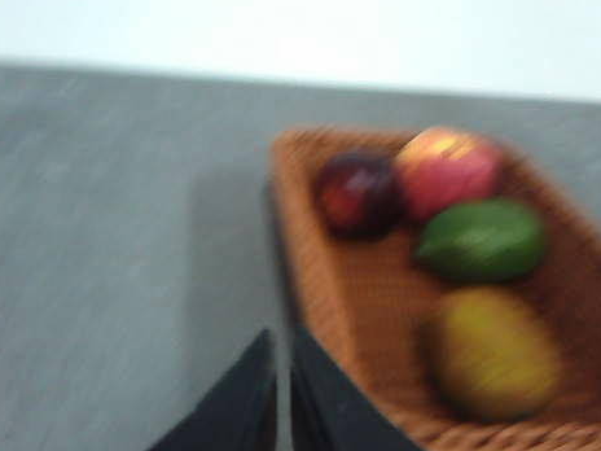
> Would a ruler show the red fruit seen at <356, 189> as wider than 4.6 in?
no
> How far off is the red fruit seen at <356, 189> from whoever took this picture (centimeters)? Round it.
39 cm
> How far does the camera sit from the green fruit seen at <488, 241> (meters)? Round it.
0.35 m
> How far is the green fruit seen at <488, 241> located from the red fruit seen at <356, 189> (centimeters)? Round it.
9 cm
